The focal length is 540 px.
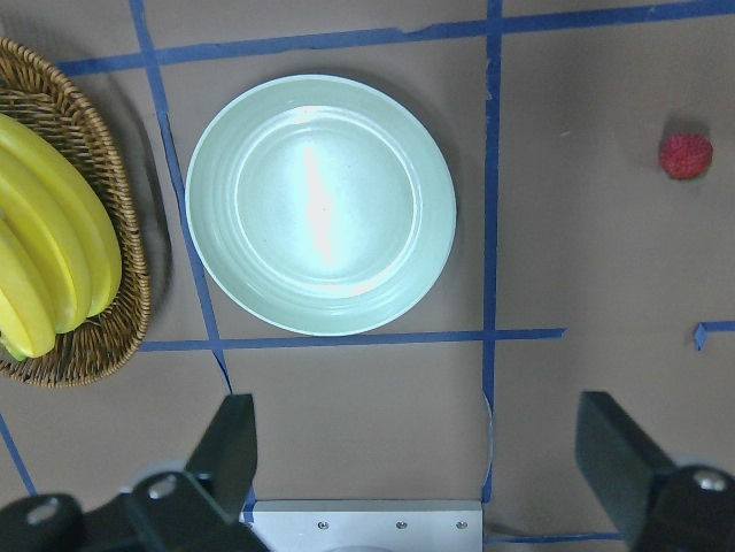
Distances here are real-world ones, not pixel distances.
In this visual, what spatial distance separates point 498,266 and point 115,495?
1.514 ft

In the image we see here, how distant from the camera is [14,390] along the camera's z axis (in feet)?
1.68

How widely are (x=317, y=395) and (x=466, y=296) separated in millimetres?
165

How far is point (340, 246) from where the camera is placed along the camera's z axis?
417 millimetres

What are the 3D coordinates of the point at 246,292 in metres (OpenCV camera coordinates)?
(-0.102, 0.014, 0.424)

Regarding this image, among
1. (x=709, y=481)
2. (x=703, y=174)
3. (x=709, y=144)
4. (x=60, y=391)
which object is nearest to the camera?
(x=709, y=481)

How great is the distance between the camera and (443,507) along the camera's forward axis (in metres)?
0.53

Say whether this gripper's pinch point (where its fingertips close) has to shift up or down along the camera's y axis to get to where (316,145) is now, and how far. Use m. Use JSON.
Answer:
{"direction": "up", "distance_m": 0.131}

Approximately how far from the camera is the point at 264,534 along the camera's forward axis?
1.826 ft

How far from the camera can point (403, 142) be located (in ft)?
1.23

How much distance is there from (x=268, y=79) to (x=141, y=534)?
0.34 meters

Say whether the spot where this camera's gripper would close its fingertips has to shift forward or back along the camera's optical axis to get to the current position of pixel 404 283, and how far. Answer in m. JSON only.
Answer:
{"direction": "forward", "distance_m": 0.257}

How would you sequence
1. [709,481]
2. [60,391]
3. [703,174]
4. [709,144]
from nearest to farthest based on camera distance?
1. [709,481]
2. [709,144]
3. [703,174]
4. [60,391]

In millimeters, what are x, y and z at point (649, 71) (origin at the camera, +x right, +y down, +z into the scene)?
(183, -135, 358)

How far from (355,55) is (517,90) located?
11.3 centimetres

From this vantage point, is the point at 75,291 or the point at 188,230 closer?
the point at 75,291

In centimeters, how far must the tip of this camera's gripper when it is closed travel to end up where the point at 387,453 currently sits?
37.6

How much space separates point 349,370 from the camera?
0.47 m

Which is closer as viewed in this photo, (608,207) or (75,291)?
(75,291)

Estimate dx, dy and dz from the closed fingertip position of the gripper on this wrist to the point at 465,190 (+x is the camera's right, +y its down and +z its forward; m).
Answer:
(0.055, -0.101, 0.240)

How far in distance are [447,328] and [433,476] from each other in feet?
0.55

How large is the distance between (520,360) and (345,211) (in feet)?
0.65

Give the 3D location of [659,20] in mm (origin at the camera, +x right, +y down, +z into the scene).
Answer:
(183, -164, 345)

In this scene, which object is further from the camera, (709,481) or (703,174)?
(703,174)

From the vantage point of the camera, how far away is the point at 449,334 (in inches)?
17.80

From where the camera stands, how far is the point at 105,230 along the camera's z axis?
15.60 inches

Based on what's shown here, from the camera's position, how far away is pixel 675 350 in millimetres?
445
